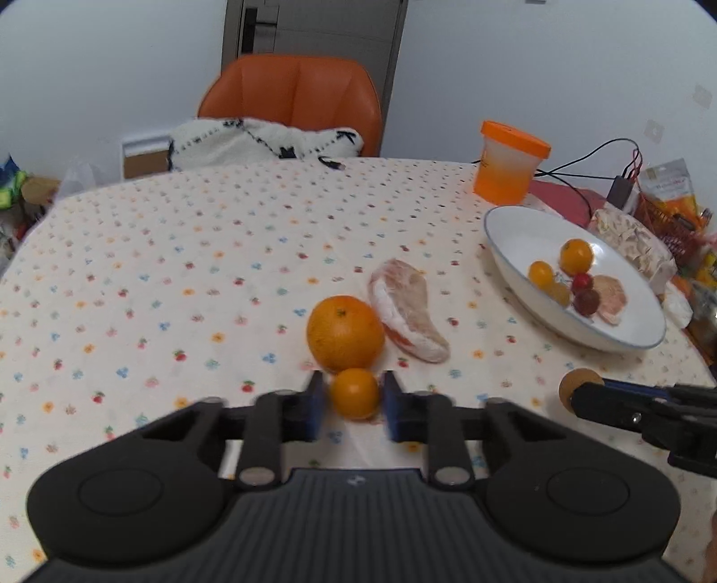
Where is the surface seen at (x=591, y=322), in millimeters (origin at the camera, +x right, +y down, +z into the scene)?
(213, 21, 245)

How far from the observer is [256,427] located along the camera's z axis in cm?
8.0

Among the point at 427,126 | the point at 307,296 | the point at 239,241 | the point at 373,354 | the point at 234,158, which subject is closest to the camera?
the point at 373,354

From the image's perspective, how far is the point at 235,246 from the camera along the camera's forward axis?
261 mm

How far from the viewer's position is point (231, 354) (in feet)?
0.595

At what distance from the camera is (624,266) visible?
284 millimetres

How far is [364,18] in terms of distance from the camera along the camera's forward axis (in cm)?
123.6

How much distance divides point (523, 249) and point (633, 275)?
14.1cm

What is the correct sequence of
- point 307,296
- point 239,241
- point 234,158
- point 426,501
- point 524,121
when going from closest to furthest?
point 426,501 < point 307,296 < point 239,241 < point 234,158 < point 524,121

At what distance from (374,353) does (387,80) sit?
1.835m

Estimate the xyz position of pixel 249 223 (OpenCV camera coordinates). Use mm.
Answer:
(-97, -70, 292)

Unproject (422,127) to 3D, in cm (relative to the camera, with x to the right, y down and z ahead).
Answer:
(32.3, -83.1, 143.8)

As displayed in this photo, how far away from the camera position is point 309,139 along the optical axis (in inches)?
29.30

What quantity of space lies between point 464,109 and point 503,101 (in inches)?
8.33

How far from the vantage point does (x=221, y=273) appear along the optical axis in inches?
9.19

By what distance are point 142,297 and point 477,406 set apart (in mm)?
231

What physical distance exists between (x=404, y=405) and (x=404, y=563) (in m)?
0.069

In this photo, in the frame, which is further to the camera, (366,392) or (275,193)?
(275,193)

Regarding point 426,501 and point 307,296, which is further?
point 307,296

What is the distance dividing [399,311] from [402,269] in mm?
49

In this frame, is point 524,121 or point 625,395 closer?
point 625,395

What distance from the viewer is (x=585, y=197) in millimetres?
640

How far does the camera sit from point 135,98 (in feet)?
3.486
